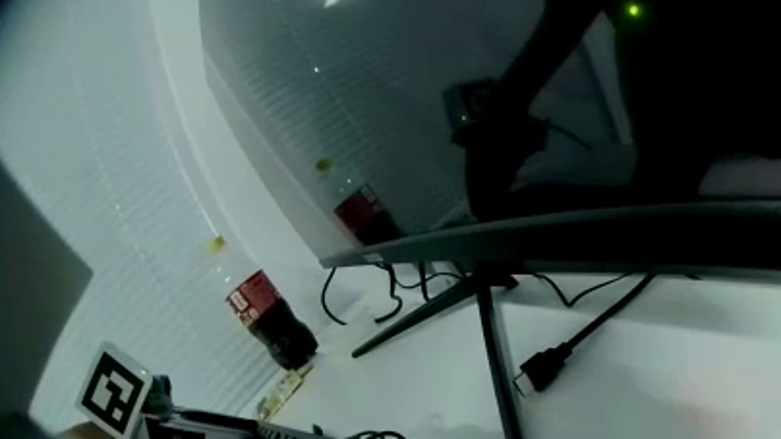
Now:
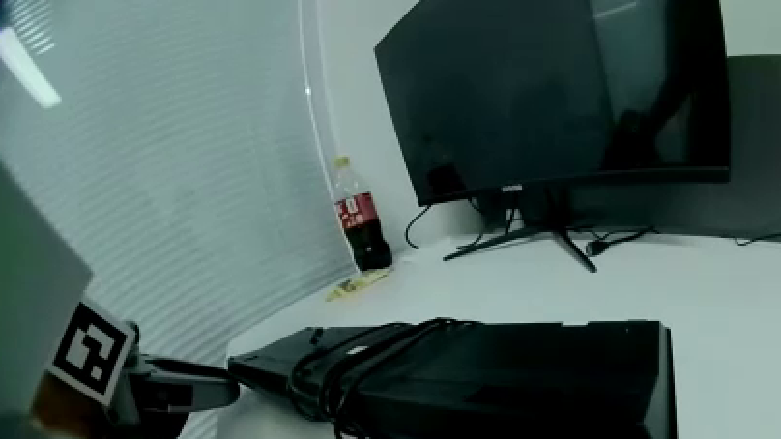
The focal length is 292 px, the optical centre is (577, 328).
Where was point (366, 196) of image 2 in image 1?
[255, 279]
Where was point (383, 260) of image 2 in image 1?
[307, 346]
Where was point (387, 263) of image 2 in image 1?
[313, 349]
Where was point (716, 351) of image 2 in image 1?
out of view
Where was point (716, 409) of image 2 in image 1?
out of view
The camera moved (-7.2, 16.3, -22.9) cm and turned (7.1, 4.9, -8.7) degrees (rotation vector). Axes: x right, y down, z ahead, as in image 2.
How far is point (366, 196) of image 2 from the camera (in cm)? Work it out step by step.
Same point in image 1: (255, 279)
Lens distortion: too large to triangulate
Estimated depth ≈ 50.1 cm
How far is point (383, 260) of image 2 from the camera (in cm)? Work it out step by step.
Same point in image 1: (307, 346)
Lens distortion: too large to triangulate
Estimated depth ≈ 56.7 cm
